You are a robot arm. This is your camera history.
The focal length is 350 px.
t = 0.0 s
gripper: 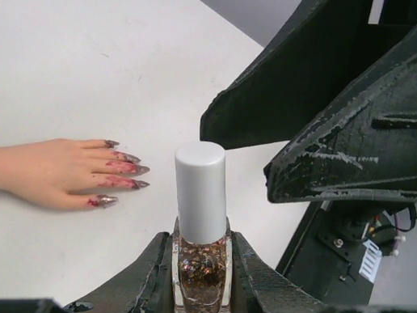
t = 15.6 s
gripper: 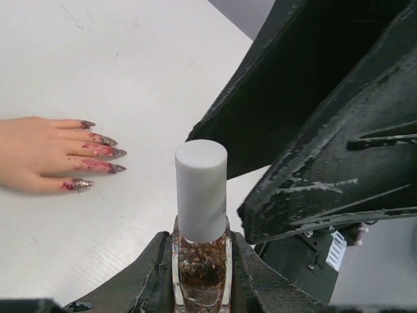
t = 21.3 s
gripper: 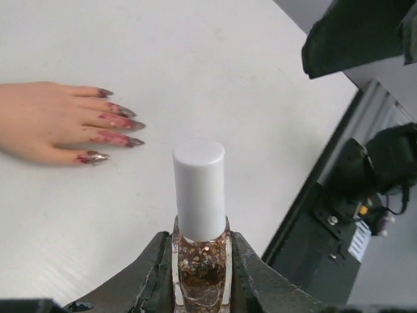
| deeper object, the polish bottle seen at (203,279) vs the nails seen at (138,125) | The nails. |
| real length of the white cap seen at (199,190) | 33 millimeters. |
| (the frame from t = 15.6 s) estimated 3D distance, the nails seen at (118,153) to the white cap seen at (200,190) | 386 millimeters. |
